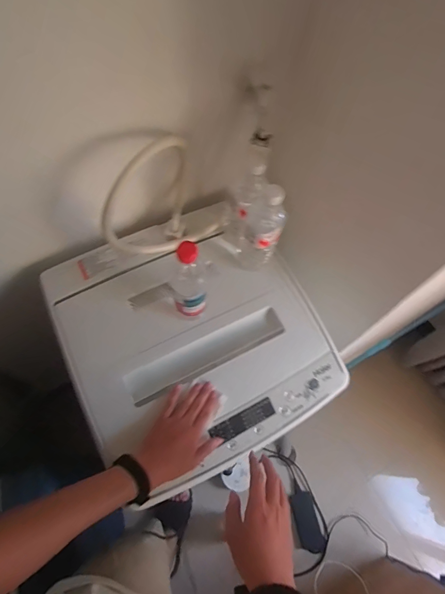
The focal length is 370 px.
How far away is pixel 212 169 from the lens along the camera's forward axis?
2.660 feet

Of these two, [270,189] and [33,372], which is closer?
[270,189]

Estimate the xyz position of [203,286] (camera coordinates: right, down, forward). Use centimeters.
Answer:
(-3.9, -2.2, 75.0)

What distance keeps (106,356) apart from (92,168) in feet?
1.19

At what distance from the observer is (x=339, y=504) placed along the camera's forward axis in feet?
4.72

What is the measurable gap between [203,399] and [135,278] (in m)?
0.28

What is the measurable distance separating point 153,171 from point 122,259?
0.20 metres

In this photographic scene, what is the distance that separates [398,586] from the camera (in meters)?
1.14

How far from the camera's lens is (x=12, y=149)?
50.8cm

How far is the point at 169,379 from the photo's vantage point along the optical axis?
2.262 ft

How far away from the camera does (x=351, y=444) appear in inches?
59.72

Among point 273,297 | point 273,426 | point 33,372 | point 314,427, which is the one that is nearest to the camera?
point 273,426

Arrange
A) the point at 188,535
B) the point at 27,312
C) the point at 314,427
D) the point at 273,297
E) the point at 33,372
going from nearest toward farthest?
the point at 273,297
the point at 27,312
the point at 33,372
the point at 188,535
the point at 314,427

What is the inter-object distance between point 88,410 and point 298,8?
75.8cm

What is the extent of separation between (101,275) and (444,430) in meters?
1.55

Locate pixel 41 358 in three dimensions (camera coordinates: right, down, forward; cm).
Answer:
(-50.1, 16.9, 102.8)

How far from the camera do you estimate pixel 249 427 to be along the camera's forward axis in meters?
0.69

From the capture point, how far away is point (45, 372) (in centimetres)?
105.2

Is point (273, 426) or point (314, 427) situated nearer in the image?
point (273, 426)

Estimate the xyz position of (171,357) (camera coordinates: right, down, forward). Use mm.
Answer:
(-97, 114, 704)

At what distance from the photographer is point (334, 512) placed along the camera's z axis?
1.43 metres

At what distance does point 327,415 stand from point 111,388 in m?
1.16
